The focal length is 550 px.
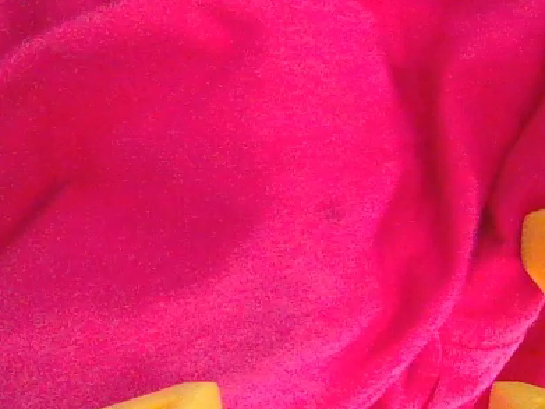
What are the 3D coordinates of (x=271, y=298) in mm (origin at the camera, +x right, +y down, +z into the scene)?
(0, 20, 120)

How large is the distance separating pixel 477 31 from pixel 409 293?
0.264 ft

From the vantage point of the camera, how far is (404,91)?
0.156 m

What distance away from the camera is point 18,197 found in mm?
130

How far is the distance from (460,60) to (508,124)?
0.077 feet

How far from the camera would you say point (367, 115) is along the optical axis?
0.135 meters

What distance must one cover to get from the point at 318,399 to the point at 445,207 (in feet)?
0.195

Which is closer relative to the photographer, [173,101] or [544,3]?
[173,101]

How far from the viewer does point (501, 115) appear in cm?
15.3

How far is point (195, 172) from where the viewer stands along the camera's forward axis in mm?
123

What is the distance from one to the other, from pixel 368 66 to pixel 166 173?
57 mm

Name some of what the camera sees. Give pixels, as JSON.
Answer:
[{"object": "t-shirt", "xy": [215, 151]}]

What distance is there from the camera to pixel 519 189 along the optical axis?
145mm

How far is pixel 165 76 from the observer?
125 millimetres

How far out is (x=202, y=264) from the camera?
0.118 metres

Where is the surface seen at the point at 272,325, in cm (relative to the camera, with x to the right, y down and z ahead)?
(0.0, 2.7, 12.1)

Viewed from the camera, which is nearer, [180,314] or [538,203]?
[180,314]

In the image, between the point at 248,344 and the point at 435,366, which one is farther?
the point at 435,366
